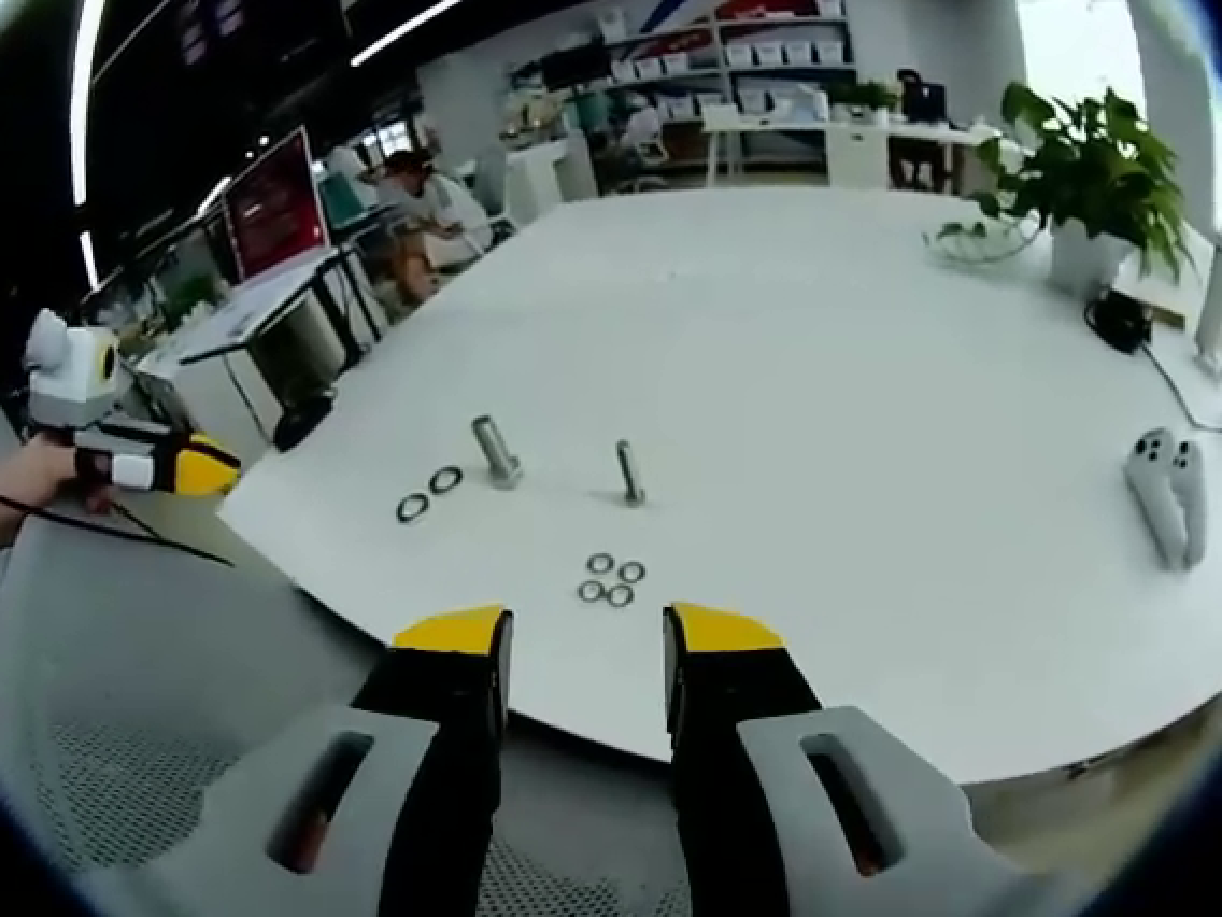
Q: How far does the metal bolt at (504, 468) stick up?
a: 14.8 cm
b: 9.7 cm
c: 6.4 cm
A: c
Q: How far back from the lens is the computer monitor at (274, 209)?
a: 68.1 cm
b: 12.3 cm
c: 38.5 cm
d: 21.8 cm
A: a
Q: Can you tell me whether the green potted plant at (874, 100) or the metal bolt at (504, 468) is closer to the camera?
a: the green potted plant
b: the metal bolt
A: b
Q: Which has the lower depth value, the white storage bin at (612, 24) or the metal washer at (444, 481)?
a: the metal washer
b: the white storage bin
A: a
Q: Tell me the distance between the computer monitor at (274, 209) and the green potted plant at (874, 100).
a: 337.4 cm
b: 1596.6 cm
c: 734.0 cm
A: a
